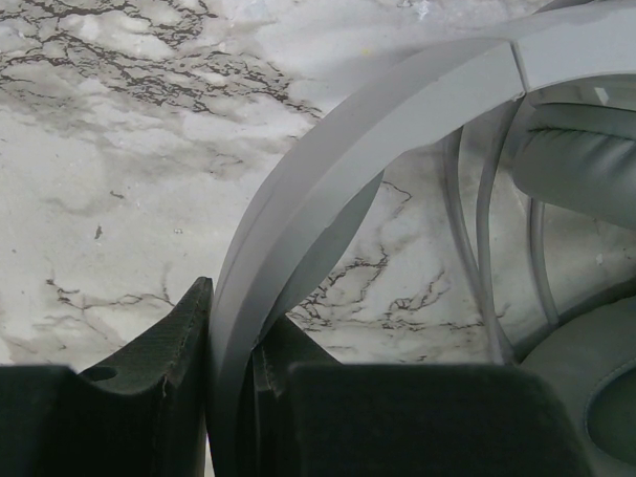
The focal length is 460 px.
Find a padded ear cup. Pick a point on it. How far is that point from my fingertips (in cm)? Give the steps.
Where the fingertips would meet: at (232, 288), depth ≈ 14.9 cm
Padded ear cup: at (604, 165), depth ≈ 9.8 cm
Ahead = object depth - fingertip depth = 9.8 - 14.9 = -5.1 cm
Right of the fingertips ≈ 8.4 cm
Down from the fingertips ≈ -3.3 cm
Distance = sqrt(ahead^2 + right^2 + down^2) = sqrt((-5.1)^2 + 8.4^2 + (-3.3)^2) = 10.4 cm
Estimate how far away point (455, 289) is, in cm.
18.7
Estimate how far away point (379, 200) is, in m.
0.18
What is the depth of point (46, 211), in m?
0.19
